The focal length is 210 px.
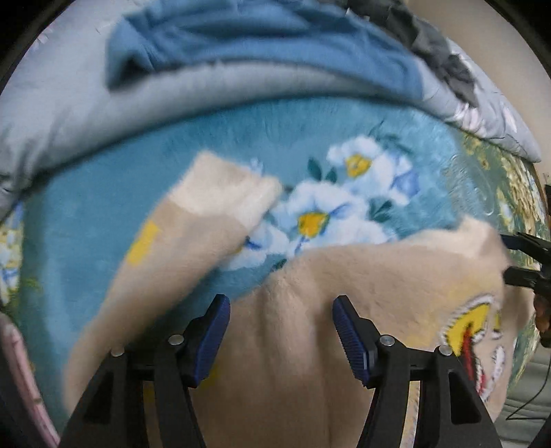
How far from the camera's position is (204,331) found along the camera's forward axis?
8.0 cm

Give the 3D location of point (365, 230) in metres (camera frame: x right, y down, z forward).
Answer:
(0.074, -0.008, 0.170)

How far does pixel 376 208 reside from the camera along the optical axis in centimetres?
17.6

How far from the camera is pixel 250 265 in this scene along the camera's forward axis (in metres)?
0.154

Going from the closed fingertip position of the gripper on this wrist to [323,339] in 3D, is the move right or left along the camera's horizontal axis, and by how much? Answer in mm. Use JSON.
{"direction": "right", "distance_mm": 27}

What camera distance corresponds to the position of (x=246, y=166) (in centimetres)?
16.7

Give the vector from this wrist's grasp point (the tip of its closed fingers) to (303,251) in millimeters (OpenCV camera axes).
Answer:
(19, -26, 30)

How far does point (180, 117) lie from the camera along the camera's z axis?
0.531 ft

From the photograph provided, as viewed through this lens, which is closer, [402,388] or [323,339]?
[402,388]

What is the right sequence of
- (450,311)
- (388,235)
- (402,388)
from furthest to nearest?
1. (388,235)
2. (450,311)
3. (402,388)

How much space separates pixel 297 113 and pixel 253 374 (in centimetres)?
22.2

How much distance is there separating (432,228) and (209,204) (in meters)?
0.215

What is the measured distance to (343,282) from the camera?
0.427ft

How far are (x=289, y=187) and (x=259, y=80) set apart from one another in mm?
109

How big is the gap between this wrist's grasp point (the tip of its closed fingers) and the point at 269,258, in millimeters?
34

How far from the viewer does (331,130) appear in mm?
184

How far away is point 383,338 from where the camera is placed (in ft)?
0.240

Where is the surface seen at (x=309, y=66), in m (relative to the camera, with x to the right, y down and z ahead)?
(0.030, -0.169, 0.154)

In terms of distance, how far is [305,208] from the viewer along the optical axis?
167 millimetres

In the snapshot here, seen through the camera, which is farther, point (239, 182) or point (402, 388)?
point (239, 182)

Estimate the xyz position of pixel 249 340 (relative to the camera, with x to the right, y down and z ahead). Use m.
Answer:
(-0.018, 0.064, 0.122)

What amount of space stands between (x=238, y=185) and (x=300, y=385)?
142mm

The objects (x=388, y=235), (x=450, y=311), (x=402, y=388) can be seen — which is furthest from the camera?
(x=388, y=235)

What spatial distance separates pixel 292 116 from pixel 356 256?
0.144 metres

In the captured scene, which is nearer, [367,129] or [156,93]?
[156,93]

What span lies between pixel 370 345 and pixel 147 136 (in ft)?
0.771

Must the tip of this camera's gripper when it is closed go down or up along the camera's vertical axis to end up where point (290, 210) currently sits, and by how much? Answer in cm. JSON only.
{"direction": "up", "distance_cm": 5.8}
